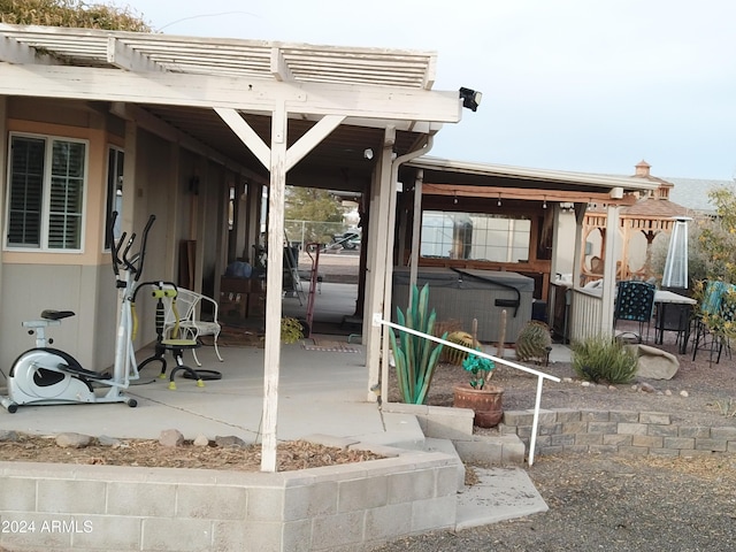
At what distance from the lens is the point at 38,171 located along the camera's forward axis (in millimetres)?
7008

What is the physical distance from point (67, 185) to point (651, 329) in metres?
11.8

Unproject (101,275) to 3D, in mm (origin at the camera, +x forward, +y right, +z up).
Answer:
(7484, -2276, 5)

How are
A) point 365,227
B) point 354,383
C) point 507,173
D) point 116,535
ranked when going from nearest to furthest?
point 116,535, point 354,383, point 507,173, point 365,227

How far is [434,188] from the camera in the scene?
1096cm

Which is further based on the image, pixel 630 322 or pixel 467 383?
pixel 630 322

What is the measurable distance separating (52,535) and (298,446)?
5.07ft

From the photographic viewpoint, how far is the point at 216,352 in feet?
29.2

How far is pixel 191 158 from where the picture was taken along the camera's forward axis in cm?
1109

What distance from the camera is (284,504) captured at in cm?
441

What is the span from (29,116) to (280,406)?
3007 mm

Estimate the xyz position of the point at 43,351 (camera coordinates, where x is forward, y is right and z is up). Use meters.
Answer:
(6.07, -2.25, -0.52)

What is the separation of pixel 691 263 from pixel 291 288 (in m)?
8.41

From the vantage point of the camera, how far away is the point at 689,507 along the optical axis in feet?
19.7

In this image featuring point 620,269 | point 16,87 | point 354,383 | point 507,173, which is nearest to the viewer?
point 16,87

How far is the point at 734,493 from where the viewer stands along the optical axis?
6457mm

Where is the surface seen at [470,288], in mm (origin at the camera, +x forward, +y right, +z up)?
(11672, 1372, -161)

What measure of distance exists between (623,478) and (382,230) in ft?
8.77

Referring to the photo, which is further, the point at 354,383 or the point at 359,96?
the point at 354,383

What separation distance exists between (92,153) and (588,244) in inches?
829

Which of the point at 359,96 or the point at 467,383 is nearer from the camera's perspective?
the point at 359,96

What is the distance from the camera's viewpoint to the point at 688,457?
773 cm

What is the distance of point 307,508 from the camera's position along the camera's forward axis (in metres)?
4.47
